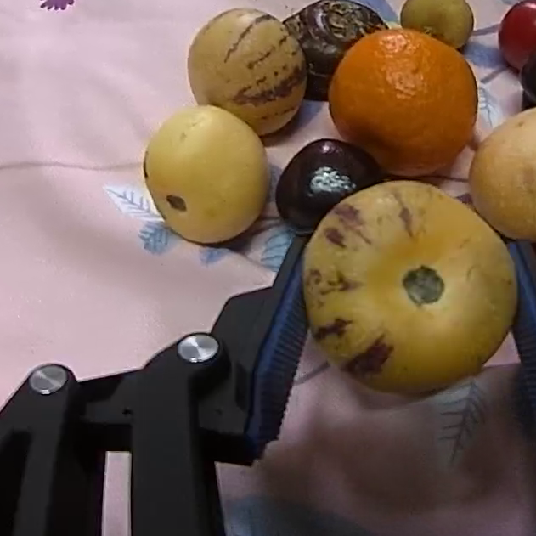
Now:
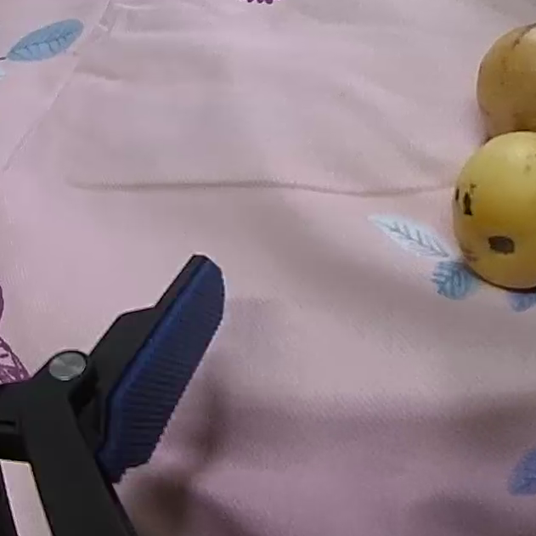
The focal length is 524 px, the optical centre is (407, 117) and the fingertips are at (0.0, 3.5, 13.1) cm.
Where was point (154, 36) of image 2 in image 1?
out of view
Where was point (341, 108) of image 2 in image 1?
[97, 97]
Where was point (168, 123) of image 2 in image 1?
out of view
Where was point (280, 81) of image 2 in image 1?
[57, 77]
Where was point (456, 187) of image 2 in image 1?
[145, 156]
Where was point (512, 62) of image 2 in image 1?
[200, 45]
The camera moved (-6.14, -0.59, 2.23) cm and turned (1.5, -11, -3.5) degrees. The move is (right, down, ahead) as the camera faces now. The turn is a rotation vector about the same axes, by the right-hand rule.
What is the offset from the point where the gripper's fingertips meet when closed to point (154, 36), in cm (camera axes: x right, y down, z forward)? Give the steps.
Same point in image 1: out of view, so can't triangulate
Depth ≈ 20.2 cm
Right of the camera ≈ -10.8 cm
Down from the camera ≈ -3.4 cm
Offset = (right, down, depth) - fingertips = (-10.8, -3.4, 20.2) - (0.0, 3.5, 13.1) = (-10.8, -6.9, 7.1) cm
Between the fingers? no
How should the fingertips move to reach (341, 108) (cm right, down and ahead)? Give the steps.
Same point in image 1: (97, 97)
Lens distortion: too large to triangulate
Depth ≈ 17.4 cm
Right of the camera = (x - centre x) · depth / focal length = (341 - 407) · 17.4 / 524 = -2.2 cm
Down from the camera = (y - centre y) · depth / focal length = (108 - 117) · 17.4 / 524 = -0.3 cm
Offset = (right, down, depth) - fingertips = (-2.2, -0.3, 17.4) - (0.0, 3.5, 13.1) = (-2.2, -3.8, 4.3) cm
Between the fingers? no
